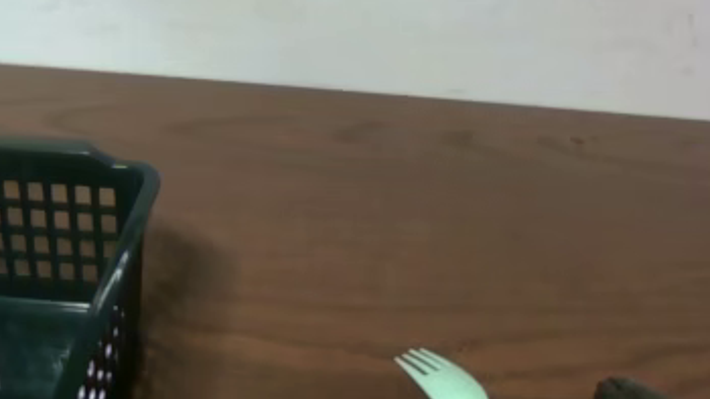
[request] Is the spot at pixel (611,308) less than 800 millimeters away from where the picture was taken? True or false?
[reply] True.
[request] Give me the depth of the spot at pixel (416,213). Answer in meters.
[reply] Approximately 0.456 meters.
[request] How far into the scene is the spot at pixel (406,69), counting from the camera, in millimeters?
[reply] Approximately 593 millimeters.
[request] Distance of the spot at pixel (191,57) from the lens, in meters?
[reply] Approximately 0.579 meters.
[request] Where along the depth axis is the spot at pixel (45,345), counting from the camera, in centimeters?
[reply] Approximately 31.5 centimeters.
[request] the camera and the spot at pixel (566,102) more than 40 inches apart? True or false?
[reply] False.
